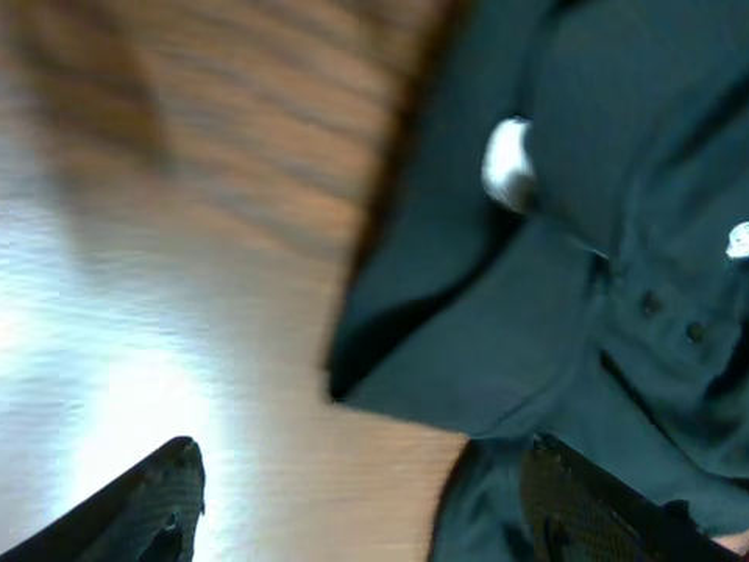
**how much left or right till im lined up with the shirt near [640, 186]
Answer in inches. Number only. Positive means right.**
+4.5

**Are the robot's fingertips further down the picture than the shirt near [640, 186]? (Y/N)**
Y

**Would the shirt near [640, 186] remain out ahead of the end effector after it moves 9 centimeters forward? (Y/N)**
Y

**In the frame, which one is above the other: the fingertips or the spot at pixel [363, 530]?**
the fingertips

